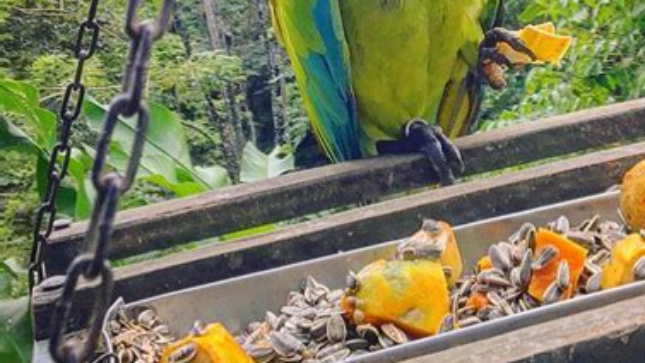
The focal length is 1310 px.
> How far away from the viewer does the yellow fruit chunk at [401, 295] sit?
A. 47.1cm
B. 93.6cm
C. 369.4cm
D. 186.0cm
B.
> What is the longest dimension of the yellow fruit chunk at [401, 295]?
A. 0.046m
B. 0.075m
B.
